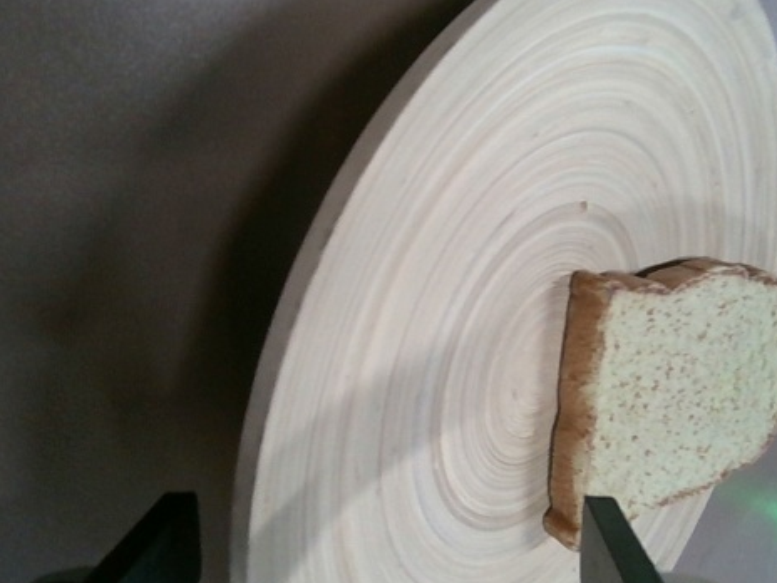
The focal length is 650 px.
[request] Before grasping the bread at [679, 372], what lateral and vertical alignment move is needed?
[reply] Right by 119 millimeters, then up by 15 millimeters.
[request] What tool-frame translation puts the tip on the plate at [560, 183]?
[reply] Right by 55 millimeters, then up by 93 millimeters, then forward by 70 millimeters.
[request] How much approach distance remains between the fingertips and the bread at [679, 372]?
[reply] 121 millimeters.
